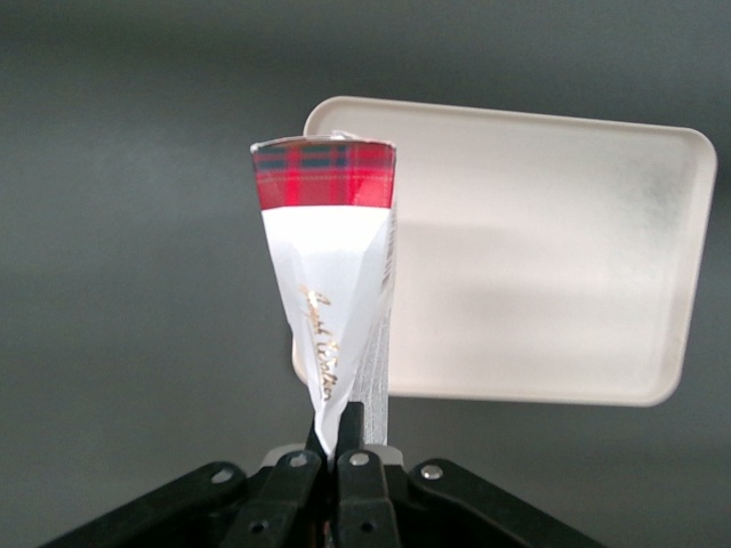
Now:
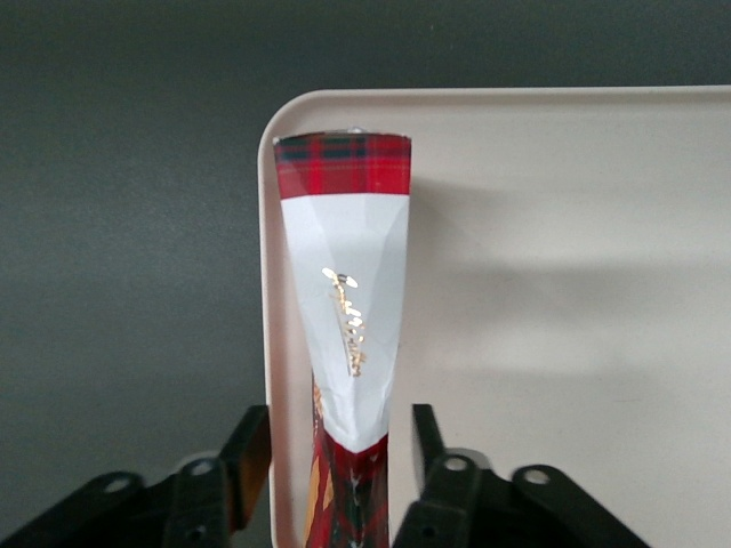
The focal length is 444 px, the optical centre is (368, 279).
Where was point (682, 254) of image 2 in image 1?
[534, 207]
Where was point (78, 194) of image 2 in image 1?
[190, 142]
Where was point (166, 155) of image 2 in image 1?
[246, 124]
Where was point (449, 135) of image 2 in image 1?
[411, 128]
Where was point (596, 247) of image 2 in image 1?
[488, 199]
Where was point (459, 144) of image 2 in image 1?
[416, 134]
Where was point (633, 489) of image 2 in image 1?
[499, 340]
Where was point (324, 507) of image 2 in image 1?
moved
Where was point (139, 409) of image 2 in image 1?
[216, 275]
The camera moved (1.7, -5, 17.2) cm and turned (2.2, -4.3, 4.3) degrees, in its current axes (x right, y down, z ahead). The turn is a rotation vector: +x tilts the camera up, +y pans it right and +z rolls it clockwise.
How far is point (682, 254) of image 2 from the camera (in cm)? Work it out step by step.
Same point in image 1: (534, 207)
Lens distortion: small
Corrected for the turn = (534, 207) rotated by (-2.2, 4.3, -4.3) degrees = (566, 209)
Shift in x = 566 − 682 = -116 px
Pixels from centre = 566 − 368 = 198 px
Depth = (focal length × move right − pixels from centre × move ahead) / shift = (444 × 1.7 − 198 × 17.2) / (-116) = (754.8 − 3405.6) / (-116) = -2650.8 / (-116) = 22.9 cm
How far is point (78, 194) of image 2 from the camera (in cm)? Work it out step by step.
Same point in image 1: (190, 142)
Lens distortion: small
Corrected for the turn = (190, 142) rotated by (-2.2, 4.3, -4.3) degrees = (221, 176)
Shift in x = 221 − 78 = 143 px
Pixels from centre = 221 − 368 = -147 px
Depth = (focal length × move right − pixels from centre × move ahead) / shift = (444 × 1.7 − (-147) × 17.2) / 143 = (754.8 − (-2528.4)) / 143 = 3283.2 / 143 = 23.0 cm
